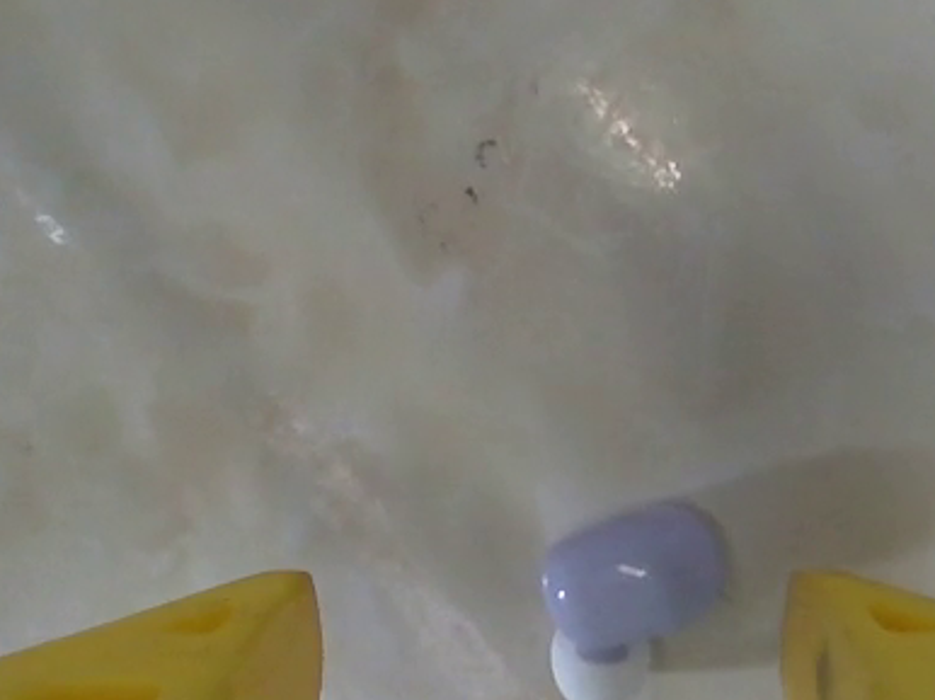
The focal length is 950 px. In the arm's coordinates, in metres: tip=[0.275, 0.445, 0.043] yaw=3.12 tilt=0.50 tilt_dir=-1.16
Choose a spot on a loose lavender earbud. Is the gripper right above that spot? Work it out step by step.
Loose lavender earbud: at (633, 570)
Spot straight below the gripper: (609, 524)
Offset right in the picture ≈ 0.003 m
Offset up in the picture ≈ -0.006 m
Picture right, in the arm's axes = (cos(yaw), sin(yaw)) = (cos(3.12), sin(3.12)) = (-1.000, 0.022)
Picture up, in the arm's axes = (-sin(yaw), cos(yaw)) = (-0.022, -1.000)
Move = offset right · picture right + offset up · picture up = 0.003 · (-1.000, 0.022) + (-0.006) · (-0.022, -1.000) = (-0.003, 0.006) m
New position = tip + move = (0.275, 0.445) + (-0.003, 0.006) = (0.272, 0.451) m
Distance to move = √((-0.003)² + 0.006²) = 0.007 m
Lined up (within 0.02 m)? 0.007 < 0.02, so yes
